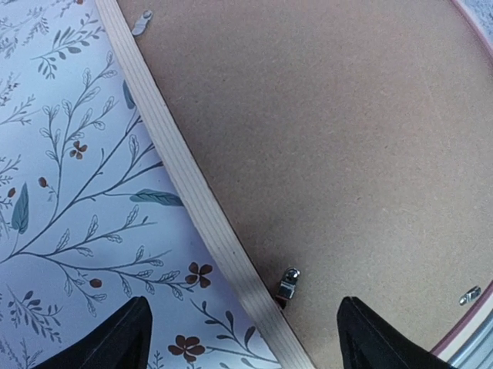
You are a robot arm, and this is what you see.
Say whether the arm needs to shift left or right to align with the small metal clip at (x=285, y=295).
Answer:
right
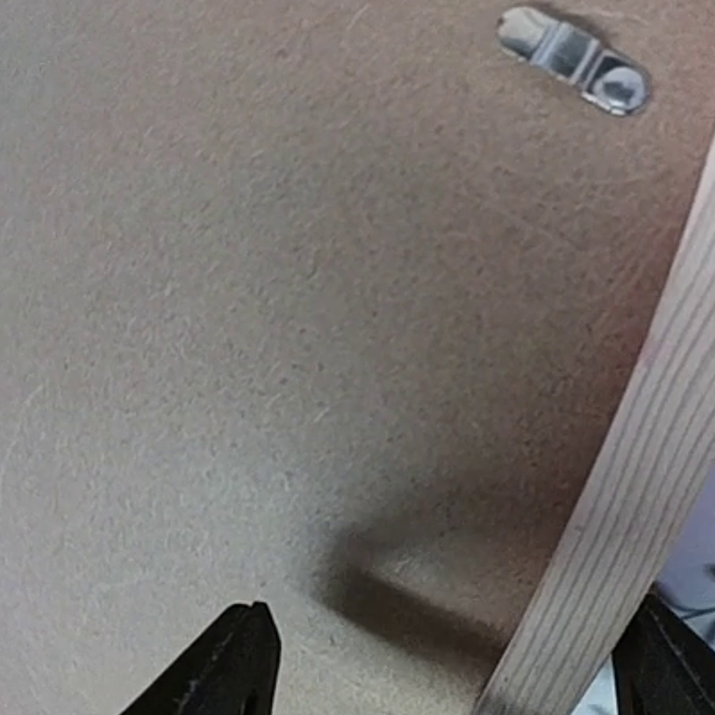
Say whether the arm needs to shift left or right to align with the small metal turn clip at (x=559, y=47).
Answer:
right
